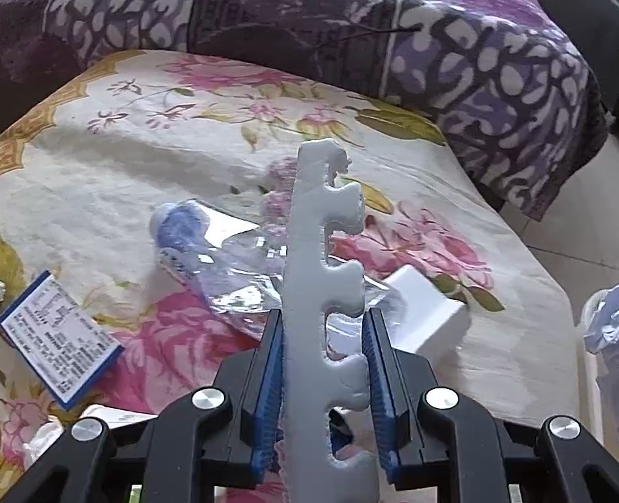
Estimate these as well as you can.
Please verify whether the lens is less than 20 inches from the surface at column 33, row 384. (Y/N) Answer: Y.
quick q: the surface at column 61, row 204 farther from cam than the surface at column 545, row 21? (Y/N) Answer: N.
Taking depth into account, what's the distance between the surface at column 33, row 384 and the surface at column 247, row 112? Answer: Approx. 12.1 inches.
